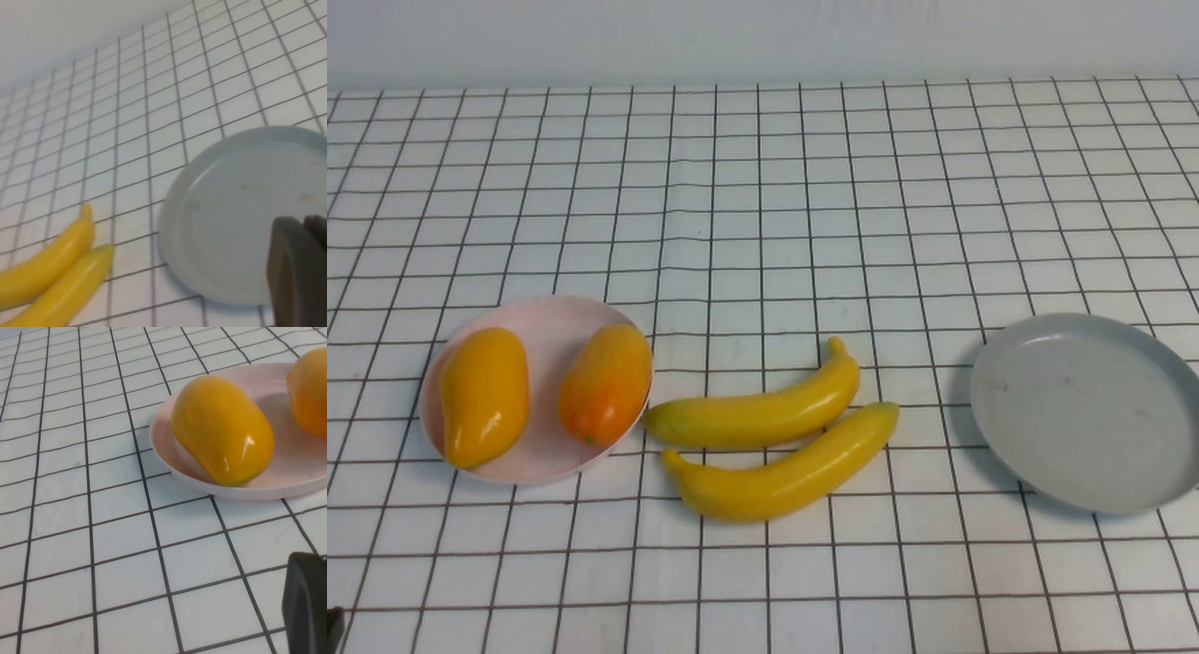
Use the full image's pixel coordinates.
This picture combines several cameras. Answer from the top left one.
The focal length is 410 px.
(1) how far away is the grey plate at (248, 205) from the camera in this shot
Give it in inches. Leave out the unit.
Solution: 16.9
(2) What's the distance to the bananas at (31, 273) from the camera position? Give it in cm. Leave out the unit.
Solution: 46.7
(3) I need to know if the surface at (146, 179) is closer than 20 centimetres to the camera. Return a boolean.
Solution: false
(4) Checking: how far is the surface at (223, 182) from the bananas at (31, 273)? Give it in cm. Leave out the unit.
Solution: 24.2
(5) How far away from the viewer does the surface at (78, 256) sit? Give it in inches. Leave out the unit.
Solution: 18.8
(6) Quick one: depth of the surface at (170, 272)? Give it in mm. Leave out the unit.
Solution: 427
